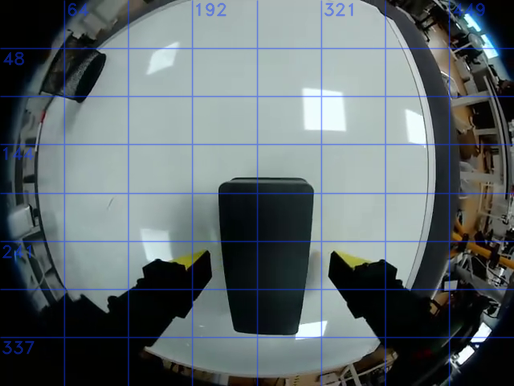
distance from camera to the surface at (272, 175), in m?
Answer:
0.115 meters
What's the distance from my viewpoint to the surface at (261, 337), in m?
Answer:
0.140 meters
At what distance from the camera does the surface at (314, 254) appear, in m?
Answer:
0.124 meters
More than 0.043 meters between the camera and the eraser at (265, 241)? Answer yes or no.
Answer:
yes
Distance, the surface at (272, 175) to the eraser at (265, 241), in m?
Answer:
0.050 meters
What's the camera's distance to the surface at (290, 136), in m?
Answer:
0.112 meters
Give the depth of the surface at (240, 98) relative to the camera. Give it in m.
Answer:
0.108 meters
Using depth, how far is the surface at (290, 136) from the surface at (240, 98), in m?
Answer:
0.046 meters
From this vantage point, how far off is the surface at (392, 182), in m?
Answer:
0.116 meters
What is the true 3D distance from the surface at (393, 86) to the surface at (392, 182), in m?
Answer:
0.096 meters
